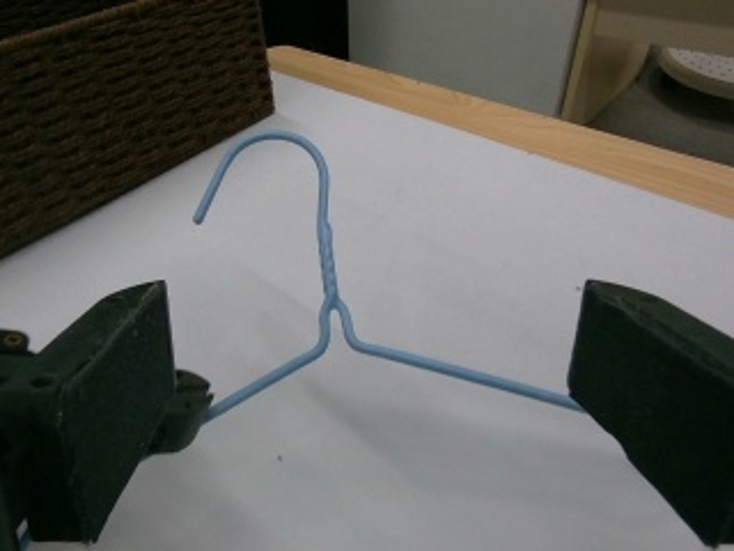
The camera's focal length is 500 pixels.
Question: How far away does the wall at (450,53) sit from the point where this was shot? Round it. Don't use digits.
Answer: One hundred forty-nine centimetres

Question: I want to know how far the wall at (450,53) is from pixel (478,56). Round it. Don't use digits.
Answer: Nine centimetres

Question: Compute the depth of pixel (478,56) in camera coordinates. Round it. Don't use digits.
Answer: One hundred forty-five centimetres

